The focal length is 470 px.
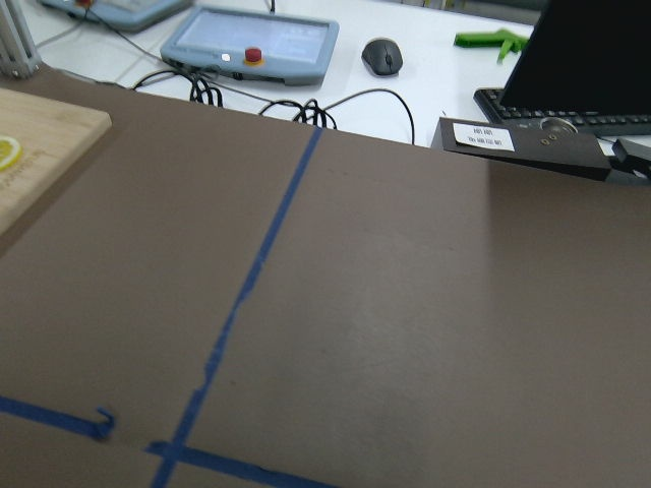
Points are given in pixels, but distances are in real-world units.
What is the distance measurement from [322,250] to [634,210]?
358 millimetres

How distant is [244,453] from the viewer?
1.066ft

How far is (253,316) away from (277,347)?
0.115 ft

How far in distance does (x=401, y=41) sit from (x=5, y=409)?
92.5cm

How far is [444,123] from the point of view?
0.670m

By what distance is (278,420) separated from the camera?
34.2 centimetres

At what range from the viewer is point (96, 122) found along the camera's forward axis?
0.524 metres

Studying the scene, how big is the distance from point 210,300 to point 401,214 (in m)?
0.215

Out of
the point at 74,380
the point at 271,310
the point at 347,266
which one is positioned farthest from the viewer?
the point at 347,266

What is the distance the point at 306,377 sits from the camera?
36.6 centimetres

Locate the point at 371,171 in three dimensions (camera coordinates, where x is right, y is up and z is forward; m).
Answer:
(0.051, 0.081, 0.534)

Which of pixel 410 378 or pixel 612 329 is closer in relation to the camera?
pixel 410 378

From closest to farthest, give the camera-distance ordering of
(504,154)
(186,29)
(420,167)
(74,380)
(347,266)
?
(74,380) → (347,266) → (420,167) → (504,154) → (186,29)

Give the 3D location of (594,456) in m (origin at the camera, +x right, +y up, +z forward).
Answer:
(0.196, -0.157, 0.342)

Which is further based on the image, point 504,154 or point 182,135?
point 504,154

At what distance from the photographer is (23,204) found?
44.8cm

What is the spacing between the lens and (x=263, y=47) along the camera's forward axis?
0.859 meters

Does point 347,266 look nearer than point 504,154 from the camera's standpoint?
Yes

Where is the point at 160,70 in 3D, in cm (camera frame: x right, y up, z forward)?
(-29.4, 30.4, 83.2)

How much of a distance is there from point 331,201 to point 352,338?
0.532ft

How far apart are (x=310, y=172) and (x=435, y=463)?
319 mm

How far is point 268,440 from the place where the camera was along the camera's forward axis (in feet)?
1.090

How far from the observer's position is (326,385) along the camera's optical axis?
36.3 cm
